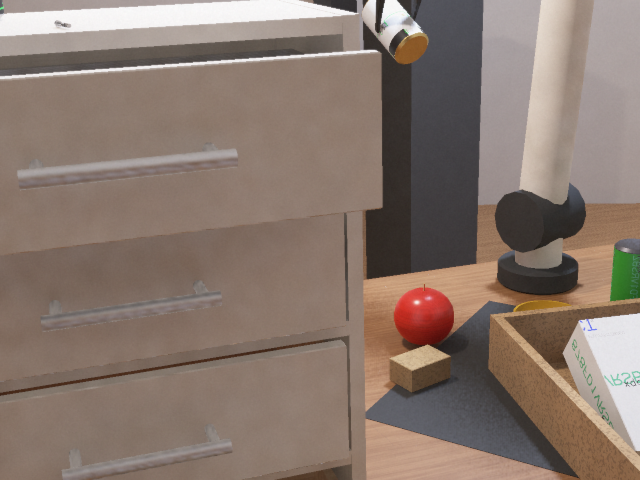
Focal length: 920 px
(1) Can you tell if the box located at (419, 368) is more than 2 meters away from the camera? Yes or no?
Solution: no
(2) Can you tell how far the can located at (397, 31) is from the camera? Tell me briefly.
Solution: Estimated at 1.54 meters.
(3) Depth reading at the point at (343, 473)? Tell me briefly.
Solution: It's 0.79 meters away.
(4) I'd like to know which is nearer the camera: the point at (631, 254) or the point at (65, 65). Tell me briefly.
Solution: Closer: the point at (65, 65)
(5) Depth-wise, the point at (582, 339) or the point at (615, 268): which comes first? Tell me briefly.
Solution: the point at (582, 339)
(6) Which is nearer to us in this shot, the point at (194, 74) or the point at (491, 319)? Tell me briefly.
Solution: Should be the point at (194, 74).
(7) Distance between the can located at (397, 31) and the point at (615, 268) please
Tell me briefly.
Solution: ~0.57 meters
